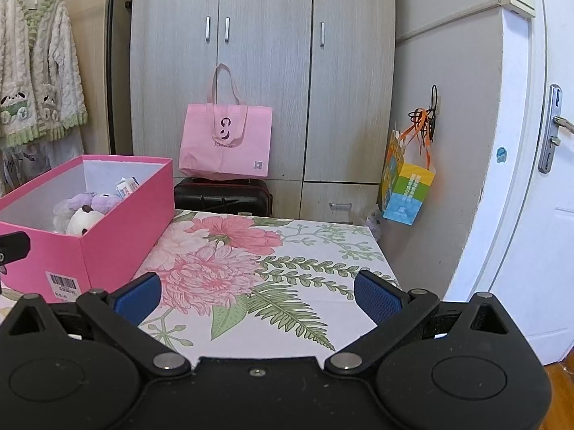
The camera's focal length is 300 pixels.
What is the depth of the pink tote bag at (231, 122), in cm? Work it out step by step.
Real size ~ 31.1 cm
Edge pixels: (185, 118), (271, 126)
Size in the image = sqrt((271 - 185)**2 + (126 - 118)**2) = 86 px
Distance from the camera = focal length * real size / size in the image = 300 * 31.1 / 86 = 108.5 cm
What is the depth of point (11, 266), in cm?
28.3
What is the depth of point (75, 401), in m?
0.039
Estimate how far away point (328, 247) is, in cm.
48.0
